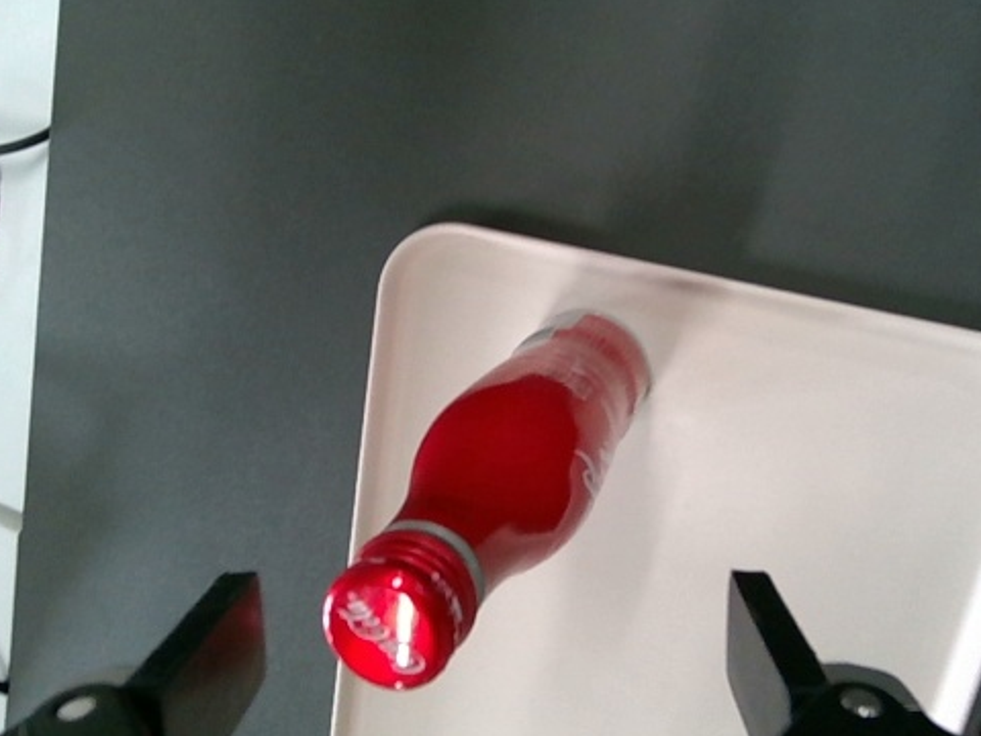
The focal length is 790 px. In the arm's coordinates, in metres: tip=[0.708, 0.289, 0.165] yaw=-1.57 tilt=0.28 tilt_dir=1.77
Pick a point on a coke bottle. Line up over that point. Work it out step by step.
Coke bottle: pixel (524, 465)
Spot straight below the gripper: (561, 474)
Gap right in the image ~ -0.008 m
Gap up in the image ~ 0.005 m
Image right, in the arm's axes = (cos(yaw), sin(yaw)) = (cos(-1.57), sin(-1.57)) = (0.001, -1.000)
Image up, in the arm's axes = (-sin(yaw), cos(yaw)) = (1.000, 0.001)
Move = gap right * image right + gap up * image up = -0.008 * (0.001, -1.000) + 0.005 * (1.000, 0.001) = (0.005, 0.008) m
Goal = tip + move = (0.708, 0.289) + (0.005, 0.008) = (0.713, 0.297) m
Distance to move = sqrt(0.005**2 + 0.008**2) = 0.009 m
Already lined up (within 0.02 m)? 0.009 < 0.02, so yes
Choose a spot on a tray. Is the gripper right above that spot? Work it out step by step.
Tray: pixel (812, 499)
Spot straight below the gripper: (561, 474)
Gap right in the image ~ 0.073 m
Gap up in the image ~ -0.052 m
Image right, in the arm's axes = (cos(yaw), sin(yaw)) = (cos(-1.57), sin(-1.57)) = (0.001, -1.000)
Image up, in the arm's axes = (-sin(yaw), cos(yaw)) = (1.000, 0.001)
Move = gap right * image right + gap up * image up = 0.073 * (0.001, -1.000) + (-0.052) * (1.000, 0.001) = (-0.052, -0.073) m
Goal = tip + move = (0.708, 0.289) + (-0.052, -0.073) = (0.656, 0.216) m
Distance to move = sqrt((-0.052)**2 + (-0.073)**2) = 0.090 m
Lined up (within 0.02 m)? 0.090 >= 0.02, so no
